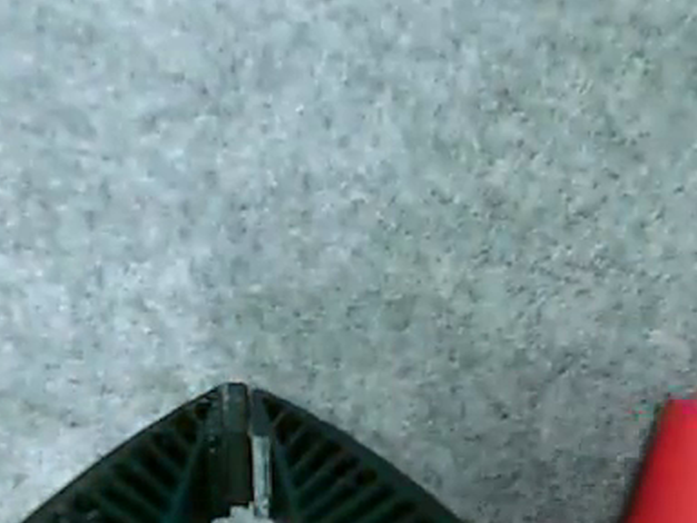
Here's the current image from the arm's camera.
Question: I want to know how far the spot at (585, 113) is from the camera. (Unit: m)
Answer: 0.127 m.

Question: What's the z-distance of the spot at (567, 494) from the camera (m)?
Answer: 0.140 m.

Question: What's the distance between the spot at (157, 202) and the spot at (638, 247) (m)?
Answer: 0.074 m.

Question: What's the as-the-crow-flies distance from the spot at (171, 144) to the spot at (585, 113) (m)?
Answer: 0.062 m.

